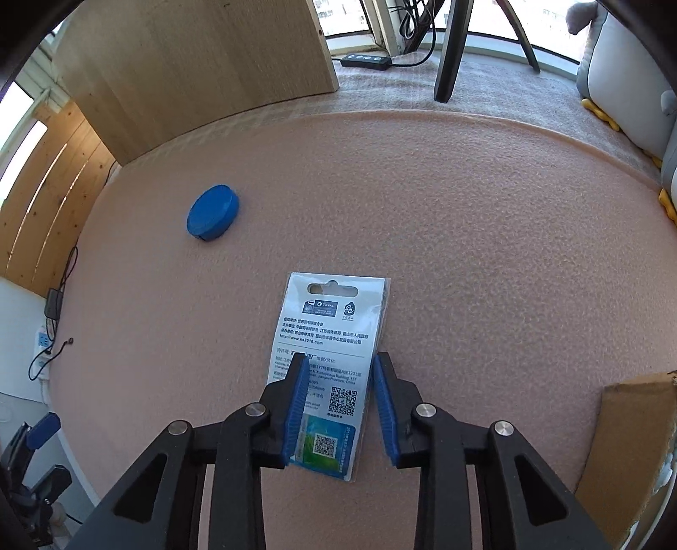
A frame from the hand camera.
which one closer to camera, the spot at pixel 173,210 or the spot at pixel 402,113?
spot at pixel 402,113
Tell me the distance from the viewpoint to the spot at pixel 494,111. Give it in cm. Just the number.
15.6
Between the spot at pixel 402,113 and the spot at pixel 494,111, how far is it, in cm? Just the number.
8.5
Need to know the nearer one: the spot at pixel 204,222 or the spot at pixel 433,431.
spot at pixel 433,431
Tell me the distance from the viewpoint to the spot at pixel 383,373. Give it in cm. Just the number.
10.1
